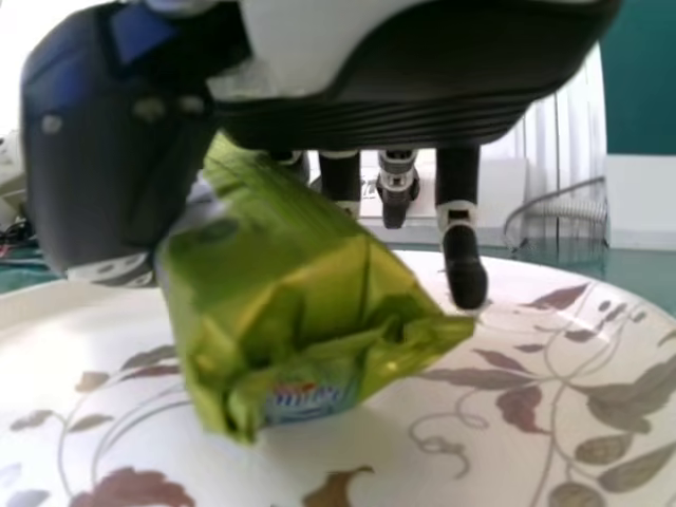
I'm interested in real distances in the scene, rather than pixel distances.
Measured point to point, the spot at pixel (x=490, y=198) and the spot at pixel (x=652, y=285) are 22.5 cm apart.
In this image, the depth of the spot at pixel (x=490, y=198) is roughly 42.0 cm.
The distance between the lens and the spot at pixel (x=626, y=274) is 25.0 cm.
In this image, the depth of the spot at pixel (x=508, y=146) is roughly 46.3 cm.
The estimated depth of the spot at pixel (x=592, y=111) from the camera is 40.9 cm.
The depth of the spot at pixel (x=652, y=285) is 21.5 cm.
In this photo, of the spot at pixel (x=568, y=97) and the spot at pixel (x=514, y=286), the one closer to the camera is the spot at pixel (x=514, y=286).
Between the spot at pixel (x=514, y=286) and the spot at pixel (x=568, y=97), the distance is 36.4 cm.
